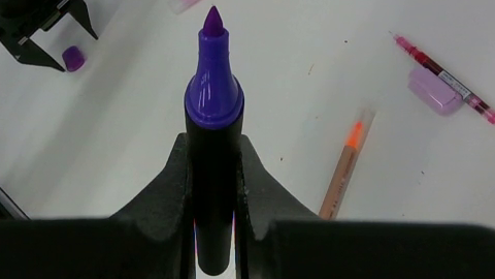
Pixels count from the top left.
If the tiny purple cap at 73,57 were pushed straight toward the purple pen cap at 435,93, which way would it move from the camera's view, right or left?
right

From the camera's viewpoint, would 'go right of the tiny purple cap at 73,57' be a good hint for finding the purple pen cap at 435,93?
yes

Someone says the purple pen cap at 435,93 is farther from the camera than the tiny purple cap at 73,57. Are they right?
no

